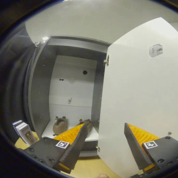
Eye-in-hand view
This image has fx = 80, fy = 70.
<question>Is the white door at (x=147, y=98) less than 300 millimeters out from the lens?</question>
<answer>yes</answer>
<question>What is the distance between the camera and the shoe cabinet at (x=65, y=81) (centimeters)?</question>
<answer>62.9 centimeters</answer>
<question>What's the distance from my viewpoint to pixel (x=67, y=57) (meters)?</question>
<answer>0.625 meters</answer>
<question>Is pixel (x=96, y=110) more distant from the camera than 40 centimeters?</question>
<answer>yes</answer>
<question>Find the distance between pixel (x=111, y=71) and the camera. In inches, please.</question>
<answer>13.0 inches</answer>
